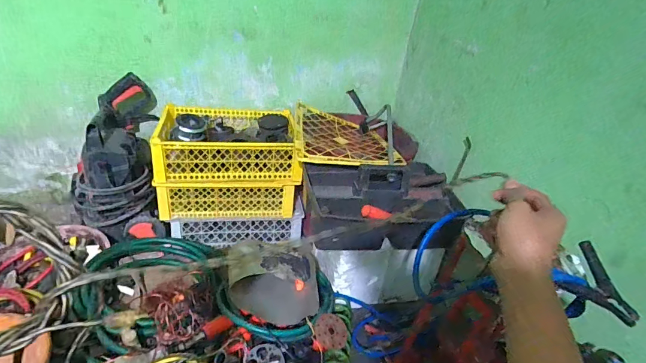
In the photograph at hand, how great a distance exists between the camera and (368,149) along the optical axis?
3.588 feet

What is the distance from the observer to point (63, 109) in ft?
3.80

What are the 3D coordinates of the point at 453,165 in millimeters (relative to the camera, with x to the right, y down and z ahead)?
(359, -44, 1020)

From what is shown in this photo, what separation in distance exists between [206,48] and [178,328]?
32.64 inches

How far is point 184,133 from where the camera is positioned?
1148 millimetres

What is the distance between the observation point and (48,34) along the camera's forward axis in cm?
106.6

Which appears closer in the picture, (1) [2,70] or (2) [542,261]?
(2) [542,261]

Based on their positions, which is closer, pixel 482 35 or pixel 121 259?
pixel 482 35

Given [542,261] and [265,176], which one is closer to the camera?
[542,261]

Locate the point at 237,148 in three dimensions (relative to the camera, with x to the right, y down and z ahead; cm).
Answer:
(-24.3, -9.3, 105.1)

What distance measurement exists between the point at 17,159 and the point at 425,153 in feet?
4.31

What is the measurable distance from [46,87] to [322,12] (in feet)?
2.86

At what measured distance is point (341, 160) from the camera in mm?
972

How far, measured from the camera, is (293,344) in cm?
86.5

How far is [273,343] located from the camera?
84.9cm

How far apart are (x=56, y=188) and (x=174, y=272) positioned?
1.889 ft

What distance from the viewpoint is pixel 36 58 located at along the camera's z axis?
42.80 inches

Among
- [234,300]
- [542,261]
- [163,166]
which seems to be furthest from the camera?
[163,166]

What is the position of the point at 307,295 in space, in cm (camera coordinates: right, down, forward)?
(-4.1, 30.3, 98.6)

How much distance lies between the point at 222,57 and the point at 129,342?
0.86 m

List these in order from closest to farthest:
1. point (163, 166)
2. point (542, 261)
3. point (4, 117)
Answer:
point (542, 261) → point (163, 166) → point (4, 117)

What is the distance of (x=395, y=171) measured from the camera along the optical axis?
93.3 cm

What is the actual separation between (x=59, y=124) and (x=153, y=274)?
23.02 inches
